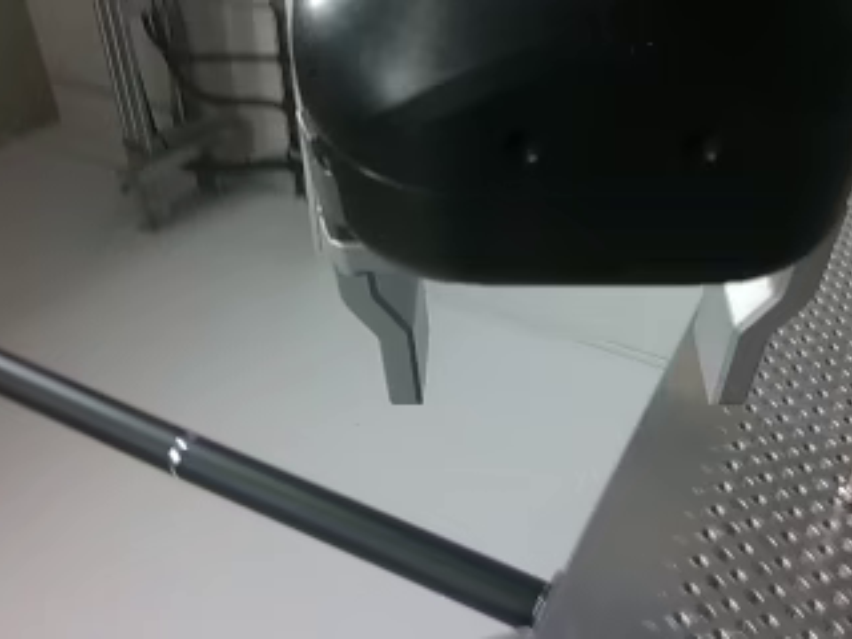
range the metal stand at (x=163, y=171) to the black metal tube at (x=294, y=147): 0.306 m
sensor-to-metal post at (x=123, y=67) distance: 1.778 m
